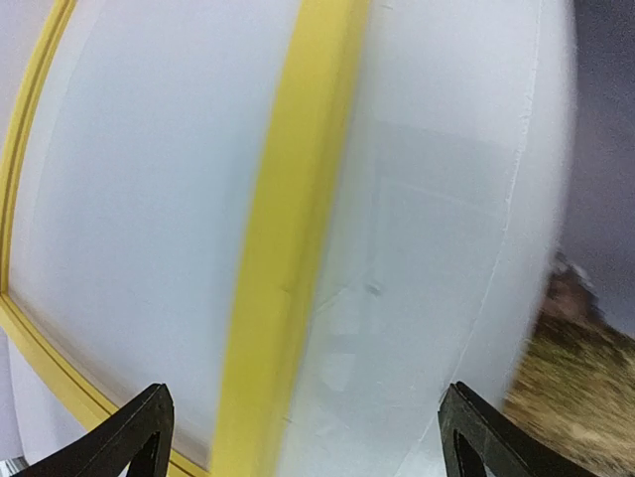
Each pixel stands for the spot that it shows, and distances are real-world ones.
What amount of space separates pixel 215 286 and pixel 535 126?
13.4 centimetres

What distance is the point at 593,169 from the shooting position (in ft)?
0.261

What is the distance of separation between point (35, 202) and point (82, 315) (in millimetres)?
131

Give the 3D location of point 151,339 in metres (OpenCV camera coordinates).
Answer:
(-0.079, 0.054, 0.152)

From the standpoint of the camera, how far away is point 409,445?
99 mm

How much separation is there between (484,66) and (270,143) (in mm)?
85

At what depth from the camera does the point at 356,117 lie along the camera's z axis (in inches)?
4.51

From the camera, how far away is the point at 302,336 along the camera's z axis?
0.119 metres

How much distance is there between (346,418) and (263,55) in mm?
151

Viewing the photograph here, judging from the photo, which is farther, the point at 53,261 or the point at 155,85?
the point at 53,261

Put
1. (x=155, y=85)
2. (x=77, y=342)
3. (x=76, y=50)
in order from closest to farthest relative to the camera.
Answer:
(x=155, y=85) < (x=77, y=342) < (x=76, y=50)

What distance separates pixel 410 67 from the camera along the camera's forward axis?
0.351ft

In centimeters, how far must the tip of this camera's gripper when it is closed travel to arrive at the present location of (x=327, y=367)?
2.2

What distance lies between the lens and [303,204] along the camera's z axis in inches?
4.69

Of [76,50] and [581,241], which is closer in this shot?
[581,241]

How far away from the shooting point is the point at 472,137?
9.8cm

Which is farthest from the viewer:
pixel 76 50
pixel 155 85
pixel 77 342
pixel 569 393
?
pixel 76 50

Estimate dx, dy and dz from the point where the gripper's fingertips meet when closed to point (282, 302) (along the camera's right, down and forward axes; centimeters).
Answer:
(-0.9, -2.8, 2.6)

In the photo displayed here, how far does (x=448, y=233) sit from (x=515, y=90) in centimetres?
5.4

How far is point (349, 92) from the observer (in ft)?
0.380

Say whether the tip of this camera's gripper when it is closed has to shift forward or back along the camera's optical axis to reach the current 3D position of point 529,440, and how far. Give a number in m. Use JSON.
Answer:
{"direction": "back", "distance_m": 0.037}

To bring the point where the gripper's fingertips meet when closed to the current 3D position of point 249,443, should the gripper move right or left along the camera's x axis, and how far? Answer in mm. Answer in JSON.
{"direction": "left", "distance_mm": 24}

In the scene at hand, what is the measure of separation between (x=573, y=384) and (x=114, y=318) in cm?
21.4

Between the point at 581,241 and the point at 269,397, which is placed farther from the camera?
the point at 269,397

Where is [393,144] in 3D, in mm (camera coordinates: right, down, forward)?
(29, -29, 109)

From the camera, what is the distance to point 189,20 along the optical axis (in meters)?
0.159

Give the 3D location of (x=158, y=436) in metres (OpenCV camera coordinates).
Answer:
(-0.044, 0.060, 0.081)
